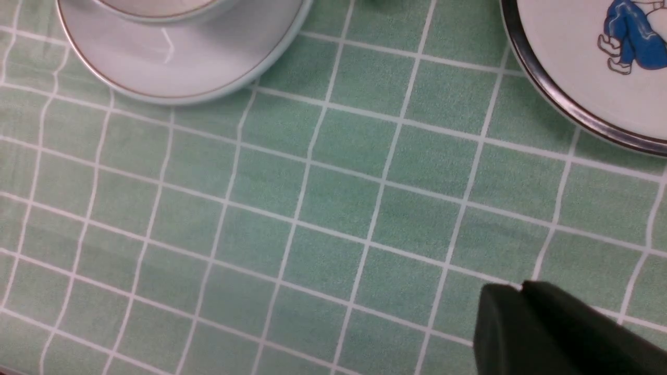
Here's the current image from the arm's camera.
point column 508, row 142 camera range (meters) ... 0.270
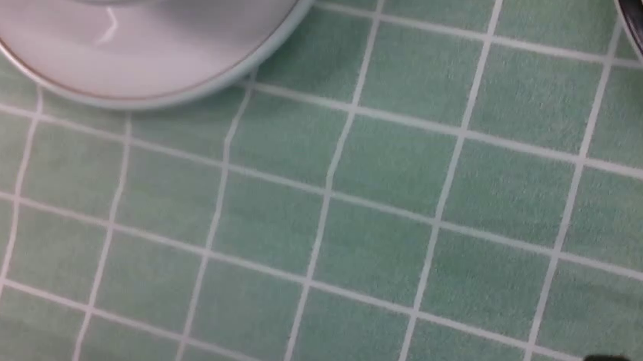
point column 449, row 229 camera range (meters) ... 0.279
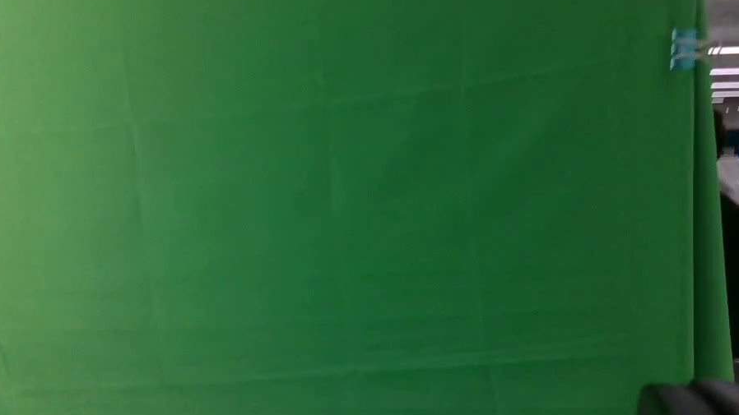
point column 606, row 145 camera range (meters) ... 0.662
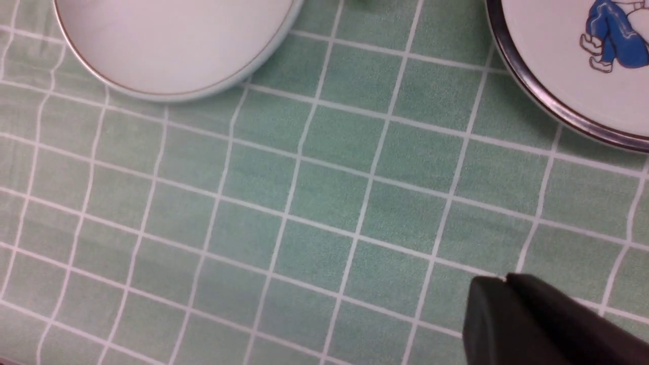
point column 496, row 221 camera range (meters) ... 0.269
